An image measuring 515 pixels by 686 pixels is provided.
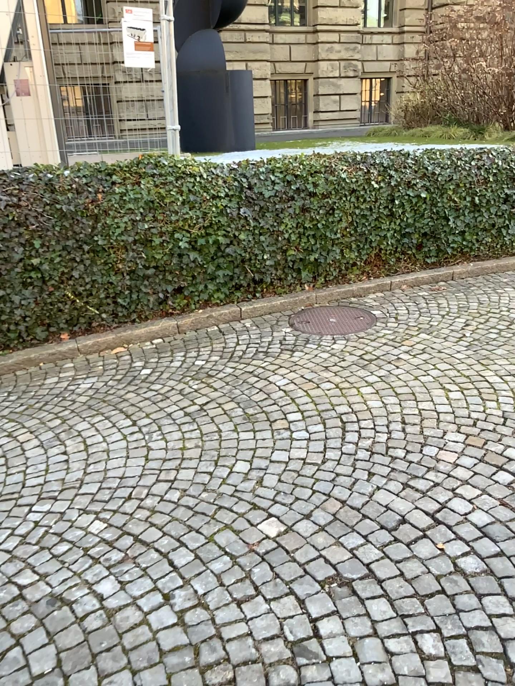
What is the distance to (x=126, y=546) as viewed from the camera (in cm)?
246

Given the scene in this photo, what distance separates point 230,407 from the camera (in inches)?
142

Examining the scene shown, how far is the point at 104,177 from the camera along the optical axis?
15.6 ft

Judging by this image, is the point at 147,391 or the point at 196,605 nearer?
the point at 196,605

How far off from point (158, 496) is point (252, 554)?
25.5 inches

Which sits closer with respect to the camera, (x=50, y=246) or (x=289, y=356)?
(x=289, y=356)

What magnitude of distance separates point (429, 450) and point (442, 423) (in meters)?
0.30

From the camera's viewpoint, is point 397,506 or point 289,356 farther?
point 289,356

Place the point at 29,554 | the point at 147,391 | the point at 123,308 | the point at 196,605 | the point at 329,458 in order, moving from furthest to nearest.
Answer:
the point at 123,308 → the point at 147,391 → the point at 329,458 → the point at 29,554 → the point at 196,605

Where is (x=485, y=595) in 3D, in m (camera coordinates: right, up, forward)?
(0.84, -0.95, 2.09)

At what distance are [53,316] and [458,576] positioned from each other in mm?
3687

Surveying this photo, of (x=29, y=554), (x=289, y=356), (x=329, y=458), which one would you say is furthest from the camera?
(x=289, y=356)

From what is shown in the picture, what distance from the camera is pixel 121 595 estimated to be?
220cm

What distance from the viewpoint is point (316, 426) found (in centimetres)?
330

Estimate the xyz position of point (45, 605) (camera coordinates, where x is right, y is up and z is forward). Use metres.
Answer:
(-0.81, -1.04, 2.19)

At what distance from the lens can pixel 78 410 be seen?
3.74 m

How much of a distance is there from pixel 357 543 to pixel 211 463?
0.95 metres

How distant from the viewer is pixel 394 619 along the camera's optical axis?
79.1 inches

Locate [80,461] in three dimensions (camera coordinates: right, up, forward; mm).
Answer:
(-972, -694, 3146)

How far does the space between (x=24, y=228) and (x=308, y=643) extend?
377 cm

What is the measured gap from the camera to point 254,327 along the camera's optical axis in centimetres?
485

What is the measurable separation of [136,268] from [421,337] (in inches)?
95.1

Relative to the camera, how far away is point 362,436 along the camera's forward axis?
315cm
